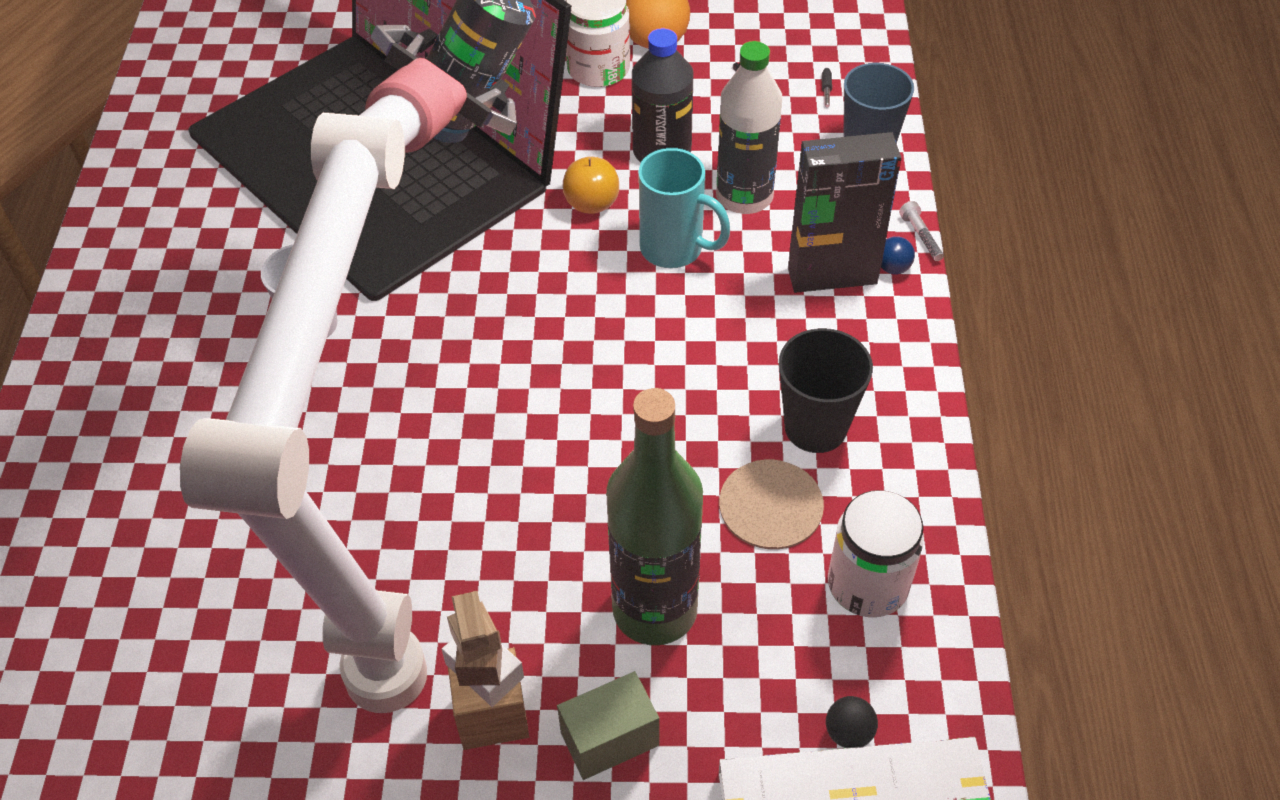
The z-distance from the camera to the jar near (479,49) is 1.2 m.
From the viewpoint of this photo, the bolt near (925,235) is 1.5 m away.
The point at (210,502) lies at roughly 0.8 m from the camera.
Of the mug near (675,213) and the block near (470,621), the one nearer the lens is the block.
